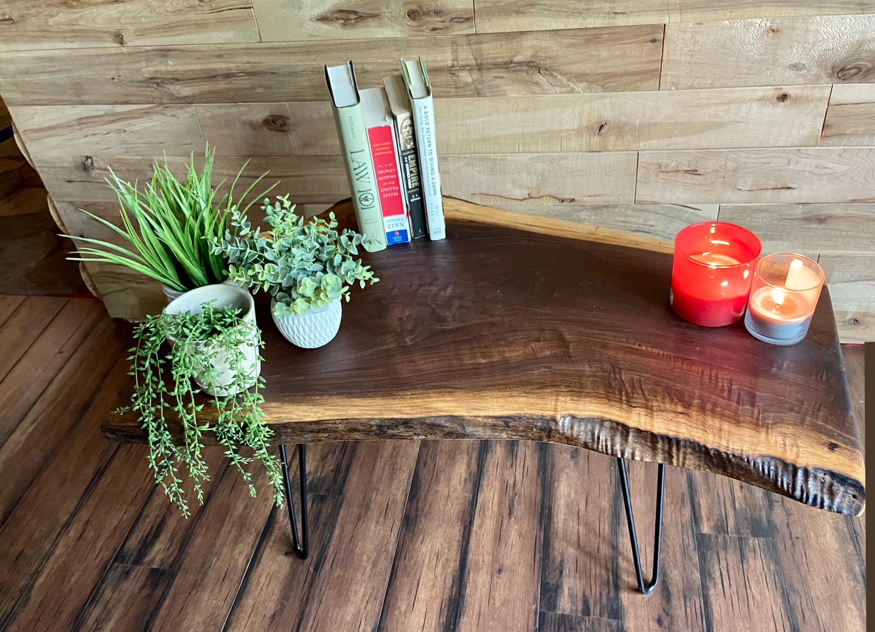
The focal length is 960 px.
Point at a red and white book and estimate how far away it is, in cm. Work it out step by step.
Pixel: (385, 163)
Edges: (373, 88), (399, 242)
Apparent size = √((399 - 373)² + (242 - 88)²) = 156 px
Real size ≈ 19.7 cm
Depth = focal length × real size / apparent size = 960 × 19.7 / 156 = 121.2 cm
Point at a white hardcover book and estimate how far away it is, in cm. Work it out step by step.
Pixel: (425, 143)
Edges: (420, 55), (438, 237)
Apparent size = √((438 - 420)² + (237 - 55)²) = 183 px
Real size ≈ 22.8 cm
Depth = focal length × real size / apparent size = 960 × 22.8 / 183 = 119.6 cm
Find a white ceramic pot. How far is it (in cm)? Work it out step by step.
Pixel: (220, 360)
Edges: (210, 285), (235, 393)
Apparent size = √((235 - 210)² + (393 - 285)²) = 111 px
Real size ≈ 12.4 cm
Depth = focal length × real size / apparent size = 960 × 12.4 / 111 = 107.2 cm
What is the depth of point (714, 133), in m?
1.353
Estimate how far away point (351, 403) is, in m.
1.050
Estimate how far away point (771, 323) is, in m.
1.047
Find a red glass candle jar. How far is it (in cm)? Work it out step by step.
Pixel: (712, 272)
Edges: (699, 324), (725, 222)
Apparent size = √((725 - 699)² + (324 - 222)²) = 105 px
Real size ≈ 11.8 cm
Depth = focal length × real size / apparent size = 960 × 11.8 / 105 = 107.9 cm
